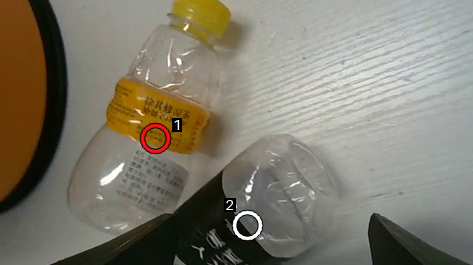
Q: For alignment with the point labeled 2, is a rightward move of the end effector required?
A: no
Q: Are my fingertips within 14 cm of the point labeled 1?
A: yes
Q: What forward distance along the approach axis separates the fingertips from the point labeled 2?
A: 1 cm
